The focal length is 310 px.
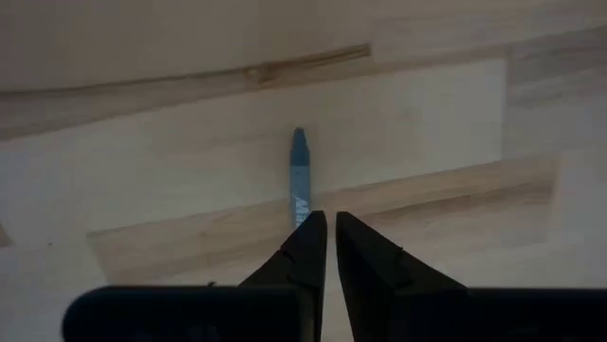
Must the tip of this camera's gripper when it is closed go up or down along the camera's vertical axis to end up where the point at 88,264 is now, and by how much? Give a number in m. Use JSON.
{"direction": "down", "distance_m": 0.020}

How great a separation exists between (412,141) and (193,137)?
8.5cm

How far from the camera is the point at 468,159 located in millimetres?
128

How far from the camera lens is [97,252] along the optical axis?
0.427ft

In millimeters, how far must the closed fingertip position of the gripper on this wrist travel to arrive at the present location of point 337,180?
24

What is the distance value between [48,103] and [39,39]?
21 millimetres

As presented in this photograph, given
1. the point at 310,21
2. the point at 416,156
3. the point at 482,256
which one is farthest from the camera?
the point at 482,256

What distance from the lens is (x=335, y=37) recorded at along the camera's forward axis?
0.352ft

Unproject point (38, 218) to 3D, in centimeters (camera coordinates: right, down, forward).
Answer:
(-10.8, 1.8, 12.3)

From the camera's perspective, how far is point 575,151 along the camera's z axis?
0.13 metres

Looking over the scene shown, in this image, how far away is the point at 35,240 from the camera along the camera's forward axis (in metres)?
0.13

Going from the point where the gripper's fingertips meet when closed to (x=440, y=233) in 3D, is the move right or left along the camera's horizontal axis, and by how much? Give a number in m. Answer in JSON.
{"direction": "right", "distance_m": 0.052}

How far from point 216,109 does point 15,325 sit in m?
0.14

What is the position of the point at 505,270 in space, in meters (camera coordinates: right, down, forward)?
(0.099, 0.048, 0.151)

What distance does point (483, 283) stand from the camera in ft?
0.50

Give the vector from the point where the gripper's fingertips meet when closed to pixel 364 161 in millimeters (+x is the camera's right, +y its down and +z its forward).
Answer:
(14, -24, 15)

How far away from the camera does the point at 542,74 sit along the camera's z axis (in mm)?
118

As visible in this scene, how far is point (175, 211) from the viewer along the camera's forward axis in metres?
0.13

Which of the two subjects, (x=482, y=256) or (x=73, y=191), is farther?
(x=482, y=256)

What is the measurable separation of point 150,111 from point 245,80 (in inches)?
1.44

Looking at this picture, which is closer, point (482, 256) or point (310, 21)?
point (310, 21)

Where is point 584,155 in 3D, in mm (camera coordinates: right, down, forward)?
(121, -8, 132)

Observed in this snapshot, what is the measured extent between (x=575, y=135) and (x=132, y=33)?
0.18 meters

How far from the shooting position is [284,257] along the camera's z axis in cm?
7.0

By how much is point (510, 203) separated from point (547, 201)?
0.71 inches

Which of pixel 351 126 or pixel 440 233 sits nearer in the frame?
pixel 351 126

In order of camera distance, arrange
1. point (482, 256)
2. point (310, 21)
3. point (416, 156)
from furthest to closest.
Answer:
point (482, 256) > point (416, 156) > point (310, 21)
